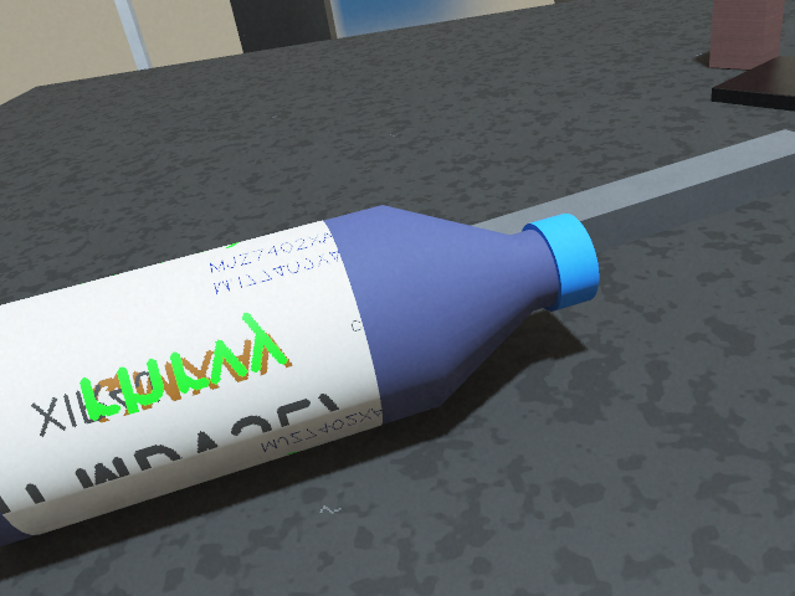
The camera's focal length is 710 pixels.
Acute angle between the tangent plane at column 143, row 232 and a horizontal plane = 0°
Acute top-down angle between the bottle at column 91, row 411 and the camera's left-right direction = 17°
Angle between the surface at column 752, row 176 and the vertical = 0°
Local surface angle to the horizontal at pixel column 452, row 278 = 56°
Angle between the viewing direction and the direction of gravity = 60°
